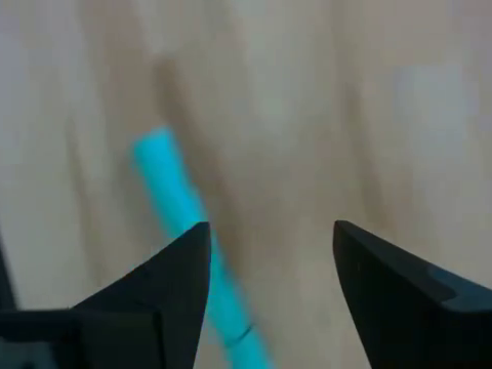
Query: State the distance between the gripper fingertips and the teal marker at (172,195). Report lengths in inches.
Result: 2.1
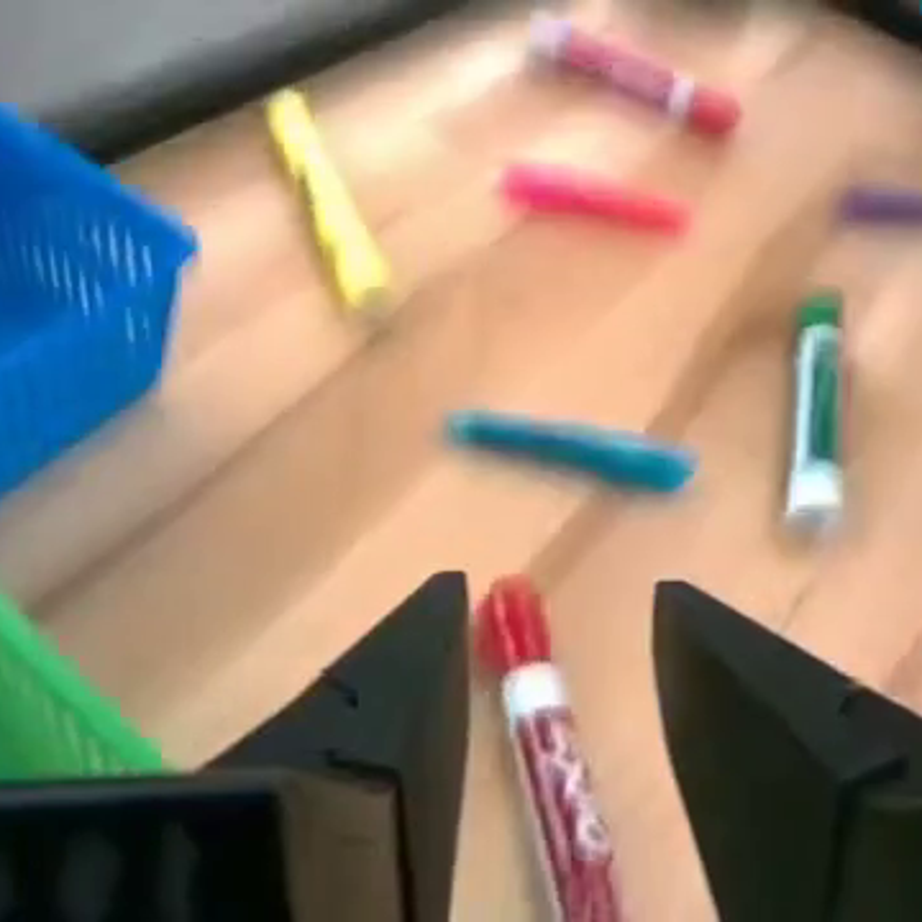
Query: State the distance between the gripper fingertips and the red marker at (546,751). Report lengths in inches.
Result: 4.6
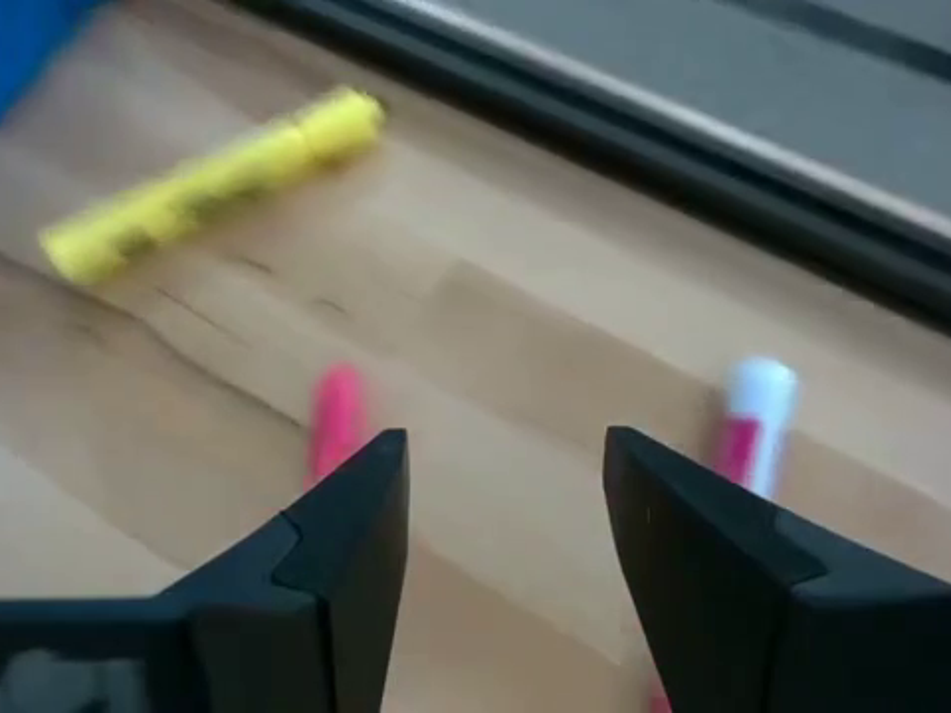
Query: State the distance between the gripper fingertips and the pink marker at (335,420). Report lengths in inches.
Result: 4.0
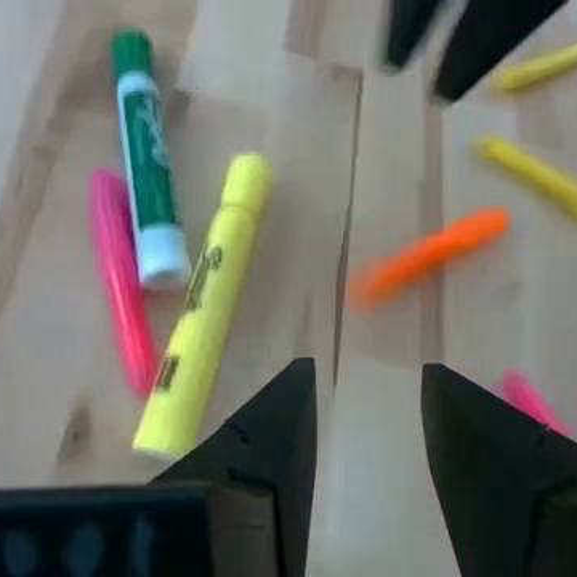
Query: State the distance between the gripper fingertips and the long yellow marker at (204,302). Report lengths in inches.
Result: 3.4
